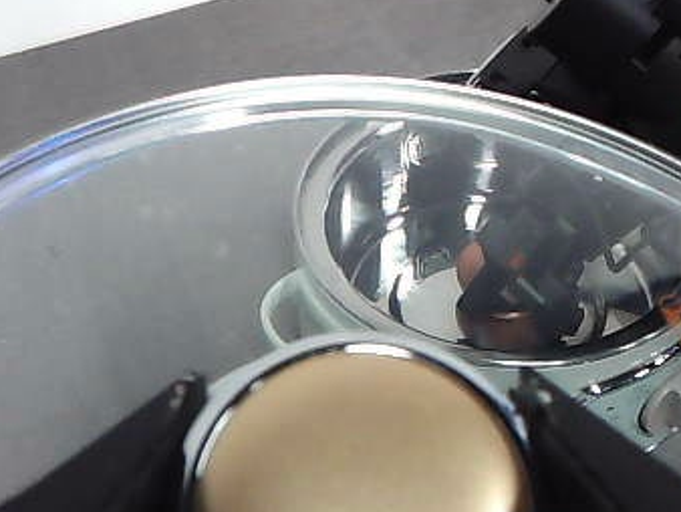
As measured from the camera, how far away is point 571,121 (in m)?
0.198

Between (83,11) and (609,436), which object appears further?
(83,11)

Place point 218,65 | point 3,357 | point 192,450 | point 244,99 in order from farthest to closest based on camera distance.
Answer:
point 218,65
point 244,99
point 3,357
point 192,450

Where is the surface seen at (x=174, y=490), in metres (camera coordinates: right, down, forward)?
(-0.020, 0.028, 0.112)

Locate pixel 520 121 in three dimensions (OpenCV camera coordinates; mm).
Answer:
(40, -29, 198)

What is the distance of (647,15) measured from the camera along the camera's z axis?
36.5cm

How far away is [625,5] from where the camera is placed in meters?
0.365

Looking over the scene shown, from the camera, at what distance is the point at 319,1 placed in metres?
0.914

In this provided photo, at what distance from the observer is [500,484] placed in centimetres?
10.7

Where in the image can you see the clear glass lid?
[103, 277]

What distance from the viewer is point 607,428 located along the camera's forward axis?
110 mm

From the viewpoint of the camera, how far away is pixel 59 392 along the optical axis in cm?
17.2

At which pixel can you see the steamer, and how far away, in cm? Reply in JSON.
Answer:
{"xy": [486, 254], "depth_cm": 20.9}

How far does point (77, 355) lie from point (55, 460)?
2.0 centimetres

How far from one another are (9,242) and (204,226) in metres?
0.037

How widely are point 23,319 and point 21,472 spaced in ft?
0.091

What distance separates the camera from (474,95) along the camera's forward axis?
0.200 metres

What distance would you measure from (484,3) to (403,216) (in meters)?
0.731

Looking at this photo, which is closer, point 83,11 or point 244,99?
point 244,99
